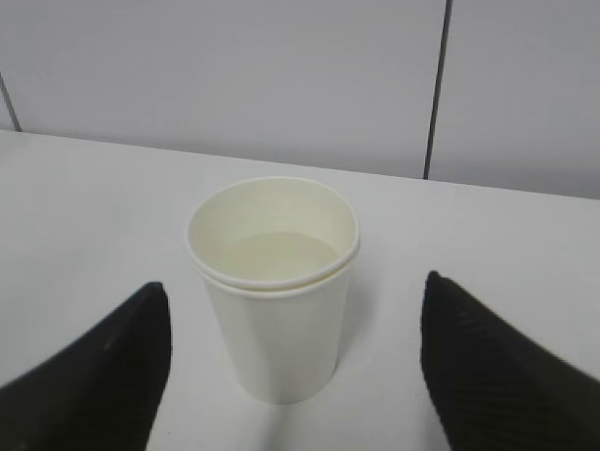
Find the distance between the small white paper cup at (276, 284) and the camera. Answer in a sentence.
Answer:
The distance from the camera to the small white paper cup at (276, 284) comes out to 17.4 cm.
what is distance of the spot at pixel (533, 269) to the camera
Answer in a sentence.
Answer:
The spot at pixel (533, 269) lies at roughly 29.9 cm from the camera.
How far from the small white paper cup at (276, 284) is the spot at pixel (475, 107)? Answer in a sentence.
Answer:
A straight line from the spot at pixel (475, 107) to the small white paper cup at (276, 284) would be 25.4 cm long.
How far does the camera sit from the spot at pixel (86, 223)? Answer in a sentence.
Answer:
From the viewpoint of this photo, the spot at pixel (86, 223) is 35.7 cm away.
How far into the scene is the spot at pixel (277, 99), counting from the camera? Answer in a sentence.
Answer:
The camera is separated from the spot at pixel (277, 99) by 39.6 cm.
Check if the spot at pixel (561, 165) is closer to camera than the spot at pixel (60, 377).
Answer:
no
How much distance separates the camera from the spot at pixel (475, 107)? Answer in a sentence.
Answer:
In this image, the depth of the spot at pixel (475, 107) is roughly 35.6 cm.
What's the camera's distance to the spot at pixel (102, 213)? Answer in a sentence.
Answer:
In camera coordinates, the spot at pixel (102, 213) has a depth of 36.6 cm.
